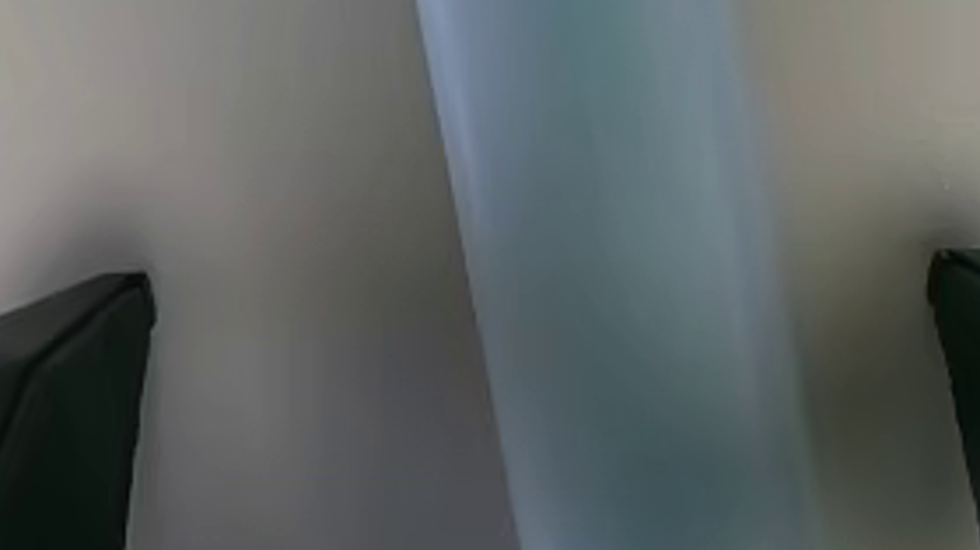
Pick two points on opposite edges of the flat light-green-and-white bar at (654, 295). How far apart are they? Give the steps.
Physical span: about 2.6 cm
Edges: (480, 328), (776, 272)
Span in pixels = sqrt((776 - 480)^2 + (328 - 272)^2) = 301 px
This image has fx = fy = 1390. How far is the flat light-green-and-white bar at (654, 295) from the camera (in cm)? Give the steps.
Depth = focal length * physical span / span in pixels = 1390 * 2.6 / 301 = 12.0 cm
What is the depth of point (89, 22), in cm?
11.8
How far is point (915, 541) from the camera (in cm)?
12.3
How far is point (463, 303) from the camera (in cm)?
12.1
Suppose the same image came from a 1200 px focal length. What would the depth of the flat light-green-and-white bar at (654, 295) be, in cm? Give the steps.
Depth = focal length * physical span / span in pixels = 1200 * 2.6 / 301 = 10.4 cm
